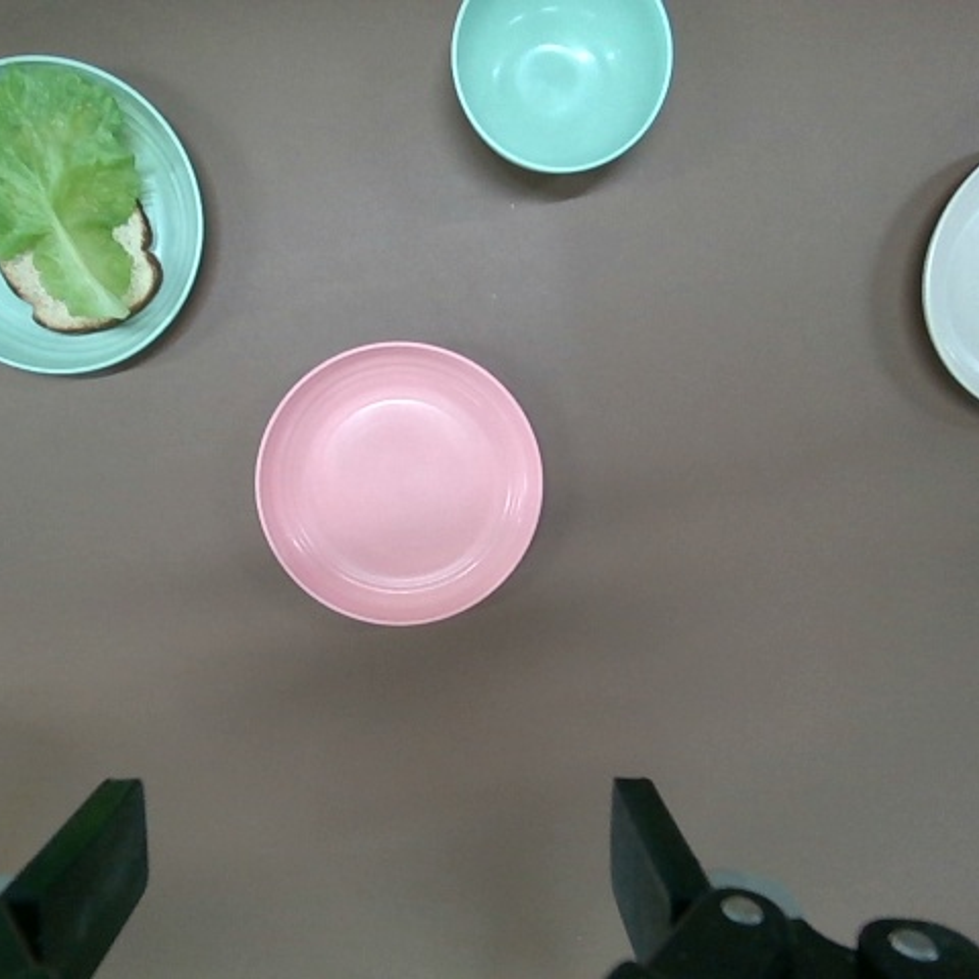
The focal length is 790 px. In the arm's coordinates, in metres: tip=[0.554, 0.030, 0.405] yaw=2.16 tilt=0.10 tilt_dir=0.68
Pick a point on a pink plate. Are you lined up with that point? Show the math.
Pink plate: pixel (400, 482)
Spot straight below the gripper: (410, 477)
Offset right in the image ≈ -0.007 m
Offset up in the image ≈ -0.004 m
Image right, in the arm's axes = (cos(yaw), sin(yaw)) = (cos(2.16), sin(2.16)) = (-0.556, 0.831)
Image up, in the arm's axes = (-sin(yaw), cos(yaw)) = (-0.831, -0.556)
Move = offset right * image right + offset up * image up = -0.007 * (-0.556, 0.831) + (-0.004) * (-0.831, -0.556) = (0.007, -0.004) m
Goal = tip + move = (0.554, 0.030) + (0.007, -0.004) = (0.561, 0.026) m
Distance to move = sqrt(0.007^2 + (-0.004)^2) = 0.008 m
Lined up (within 0.02 m)? 0.008 < 0.02, so yes
